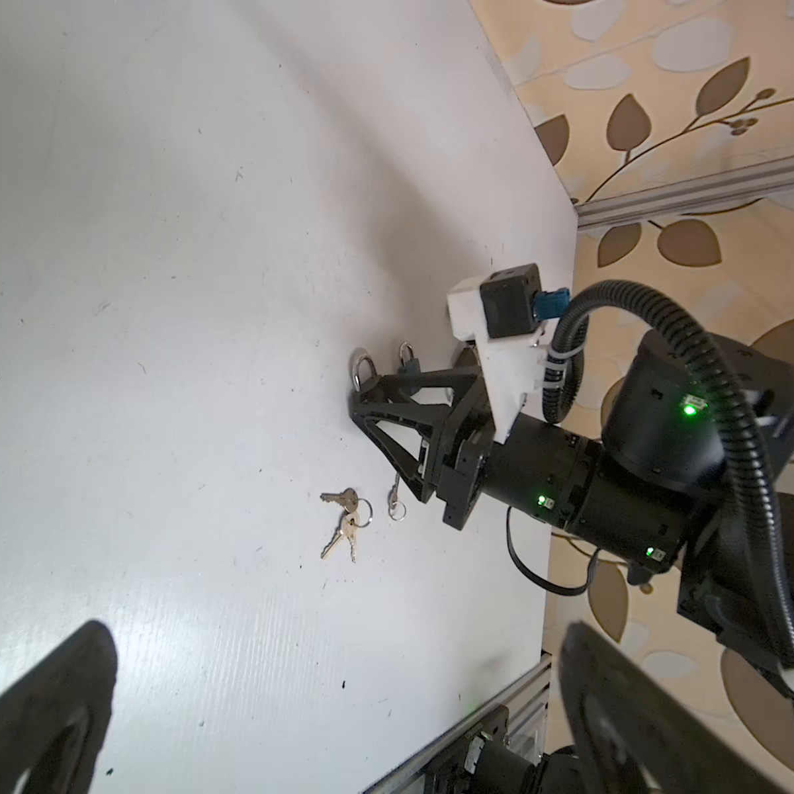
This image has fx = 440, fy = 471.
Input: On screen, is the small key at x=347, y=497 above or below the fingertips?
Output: Above.
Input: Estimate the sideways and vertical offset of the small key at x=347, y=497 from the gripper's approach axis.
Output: 0.9cm right, 12.7cm down.
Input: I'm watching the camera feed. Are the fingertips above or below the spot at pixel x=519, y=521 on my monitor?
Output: Below.
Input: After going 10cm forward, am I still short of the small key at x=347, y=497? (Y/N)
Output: Y.
